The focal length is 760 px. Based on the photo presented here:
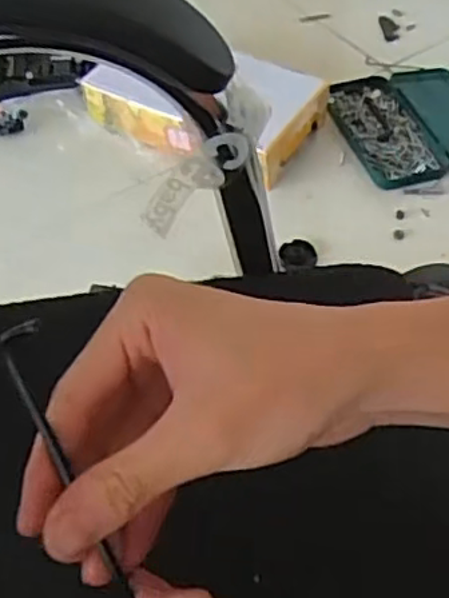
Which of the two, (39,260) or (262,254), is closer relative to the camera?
(262,254)

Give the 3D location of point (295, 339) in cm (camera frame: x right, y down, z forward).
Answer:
(2.4, 1.4, 26.1)

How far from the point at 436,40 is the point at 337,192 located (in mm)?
448

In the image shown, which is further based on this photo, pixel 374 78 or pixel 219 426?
pixel 374 78

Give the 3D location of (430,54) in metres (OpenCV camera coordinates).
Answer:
(0.368, -0.437, 1.317)

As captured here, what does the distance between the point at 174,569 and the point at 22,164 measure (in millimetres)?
916

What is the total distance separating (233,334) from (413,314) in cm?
6.6

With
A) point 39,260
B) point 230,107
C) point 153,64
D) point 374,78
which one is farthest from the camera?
point 374,78

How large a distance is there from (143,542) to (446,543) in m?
0.17

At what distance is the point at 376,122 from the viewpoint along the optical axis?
3.947 ft

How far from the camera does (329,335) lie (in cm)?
26.4

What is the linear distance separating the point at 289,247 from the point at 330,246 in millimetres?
64

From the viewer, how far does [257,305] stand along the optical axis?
0.28 meters

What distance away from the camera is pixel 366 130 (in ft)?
3.92

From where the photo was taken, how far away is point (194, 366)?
25.9 cm

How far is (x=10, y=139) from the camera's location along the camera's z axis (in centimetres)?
118.5

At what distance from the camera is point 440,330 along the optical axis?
0.27 m

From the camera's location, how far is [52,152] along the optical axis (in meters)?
1.18

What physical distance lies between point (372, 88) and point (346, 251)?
337mm

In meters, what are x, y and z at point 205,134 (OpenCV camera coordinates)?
(-0.009, -0.081, 0.366)

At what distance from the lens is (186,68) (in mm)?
321

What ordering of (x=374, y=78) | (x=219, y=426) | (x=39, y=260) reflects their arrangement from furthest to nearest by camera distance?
(x=374, y=78) > (x=39, y=260) > (x=219, y=426)

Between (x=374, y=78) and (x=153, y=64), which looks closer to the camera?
(x=153, y=64)
